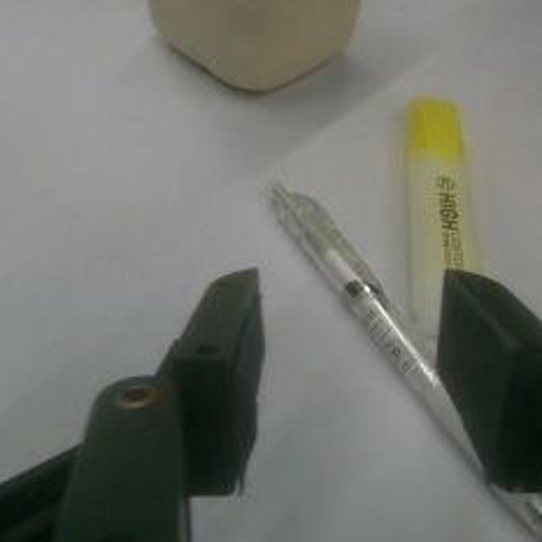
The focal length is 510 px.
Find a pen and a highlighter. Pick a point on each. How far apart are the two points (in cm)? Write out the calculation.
Pen: at (303, 215), depth: about 18.6 cm
Highlighter: at (445, 250), depth: about 17.6 cm
Difference in the image plane: about 5.1 cm
Depth difference = 18.6 - 17.6 = 1.0 cm
Distance = sqrt(difference in the image plane^2 + depth difference^2) = sqrt(5.1^2 + 1.0^2) = 5.2 cm
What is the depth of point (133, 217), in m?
0.185
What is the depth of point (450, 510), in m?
0.141
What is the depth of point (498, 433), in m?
0.077
